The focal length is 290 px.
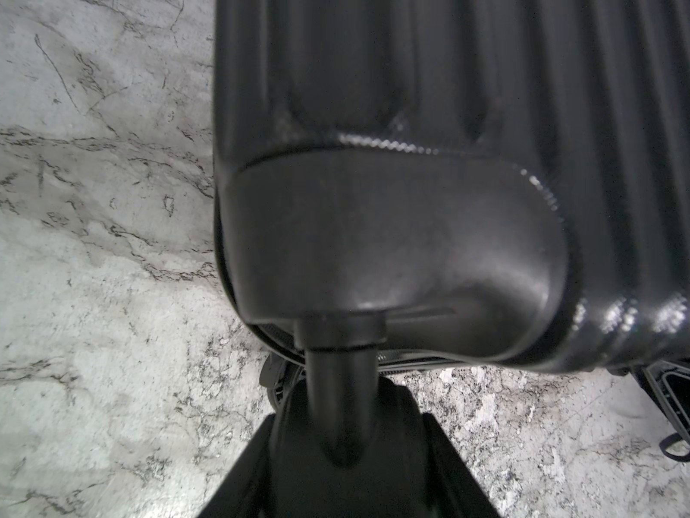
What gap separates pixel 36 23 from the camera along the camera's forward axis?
8.83 inches

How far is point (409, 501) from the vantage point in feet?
0.204

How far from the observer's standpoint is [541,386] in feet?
1.070

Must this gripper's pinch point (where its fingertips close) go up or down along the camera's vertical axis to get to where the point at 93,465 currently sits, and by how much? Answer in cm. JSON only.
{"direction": "down", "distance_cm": 7.9}

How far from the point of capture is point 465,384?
0.966 feet

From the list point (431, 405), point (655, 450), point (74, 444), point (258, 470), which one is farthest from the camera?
point (655, 450)

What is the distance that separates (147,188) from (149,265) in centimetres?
5.9

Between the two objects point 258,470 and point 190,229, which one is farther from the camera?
point 190,229

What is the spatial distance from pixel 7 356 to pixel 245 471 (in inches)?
9.16

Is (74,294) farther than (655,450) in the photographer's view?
No

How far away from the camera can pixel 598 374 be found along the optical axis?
35.8 cm

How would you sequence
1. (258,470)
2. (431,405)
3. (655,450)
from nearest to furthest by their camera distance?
(258,470) < (431,405) < (655,450)

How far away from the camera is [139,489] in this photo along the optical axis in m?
0.197

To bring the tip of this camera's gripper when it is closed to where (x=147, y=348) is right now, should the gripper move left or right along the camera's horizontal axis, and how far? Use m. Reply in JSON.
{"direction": "left", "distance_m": 0.146}

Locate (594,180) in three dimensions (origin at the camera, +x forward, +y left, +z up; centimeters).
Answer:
(6.0, -5.1, 1.5)

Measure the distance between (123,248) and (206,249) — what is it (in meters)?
0.058

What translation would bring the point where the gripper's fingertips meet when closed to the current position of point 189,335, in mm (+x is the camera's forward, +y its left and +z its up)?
(129, 120, -4)

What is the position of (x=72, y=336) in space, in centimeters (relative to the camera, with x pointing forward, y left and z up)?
(20.0, 19.2, -5.1)

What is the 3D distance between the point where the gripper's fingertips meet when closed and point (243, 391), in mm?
163

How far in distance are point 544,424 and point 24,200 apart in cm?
50.9

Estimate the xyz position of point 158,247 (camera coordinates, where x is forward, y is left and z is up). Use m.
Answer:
(0.226, 0.147, 0.009)

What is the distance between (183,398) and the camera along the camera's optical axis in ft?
0.705

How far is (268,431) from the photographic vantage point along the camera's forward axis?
0.084m

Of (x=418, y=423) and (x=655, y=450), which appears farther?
(x=655, y=450)

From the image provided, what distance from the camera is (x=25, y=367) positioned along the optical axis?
0.620ft

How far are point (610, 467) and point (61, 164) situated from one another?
617 millimetres

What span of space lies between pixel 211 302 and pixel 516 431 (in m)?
0.329
